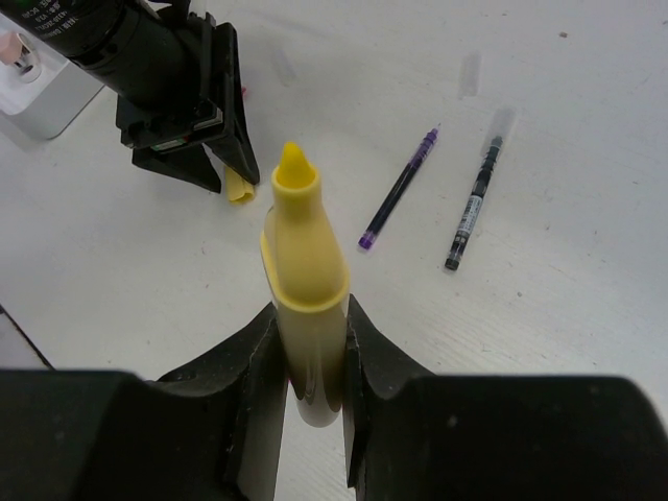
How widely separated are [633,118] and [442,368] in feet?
0.78

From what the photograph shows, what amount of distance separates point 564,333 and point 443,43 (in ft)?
0.89

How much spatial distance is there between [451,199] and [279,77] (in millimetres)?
217

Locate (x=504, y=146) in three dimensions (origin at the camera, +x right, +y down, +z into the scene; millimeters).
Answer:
(134, -86, 320)

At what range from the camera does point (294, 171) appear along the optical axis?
0.205 feet

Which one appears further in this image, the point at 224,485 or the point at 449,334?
the point at 449,334

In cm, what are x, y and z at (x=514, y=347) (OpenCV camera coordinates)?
(11.8, 5.9, 26.8)

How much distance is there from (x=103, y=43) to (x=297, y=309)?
228mm

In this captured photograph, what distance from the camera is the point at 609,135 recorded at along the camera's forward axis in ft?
0.99

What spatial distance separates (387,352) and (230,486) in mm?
42

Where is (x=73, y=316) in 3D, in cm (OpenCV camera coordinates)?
(-23.3, 5.4, 36.2)

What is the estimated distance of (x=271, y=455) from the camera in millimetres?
96

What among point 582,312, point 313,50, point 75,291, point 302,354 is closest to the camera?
point 302,354

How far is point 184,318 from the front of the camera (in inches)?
13.15

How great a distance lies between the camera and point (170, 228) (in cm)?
37.1

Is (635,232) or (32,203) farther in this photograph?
(32,203)

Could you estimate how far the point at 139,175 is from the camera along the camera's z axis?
404mm

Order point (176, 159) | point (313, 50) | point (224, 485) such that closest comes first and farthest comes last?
point (224, 485) < point (176, 159) < point (313, 50)

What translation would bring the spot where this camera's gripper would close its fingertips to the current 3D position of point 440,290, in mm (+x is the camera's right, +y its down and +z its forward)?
(83, 8, 143)

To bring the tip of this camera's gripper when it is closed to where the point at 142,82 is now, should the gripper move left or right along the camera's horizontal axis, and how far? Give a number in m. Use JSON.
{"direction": "left", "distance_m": 0.115}

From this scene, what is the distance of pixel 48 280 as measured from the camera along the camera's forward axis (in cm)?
38.4

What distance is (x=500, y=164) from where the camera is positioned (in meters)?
0.32

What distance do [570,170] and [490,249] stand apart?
3.39 inches

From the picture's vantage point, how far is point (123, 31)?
228 mm

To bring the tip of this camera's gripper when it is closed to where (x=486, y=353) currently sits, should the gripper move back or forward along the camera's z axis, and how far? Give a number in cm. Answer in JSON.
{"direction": "forward", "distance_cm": 12.1}

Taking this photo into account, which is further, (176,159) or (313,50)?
(313,50)

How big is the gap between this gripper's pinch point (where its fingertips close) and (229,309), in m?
0.20
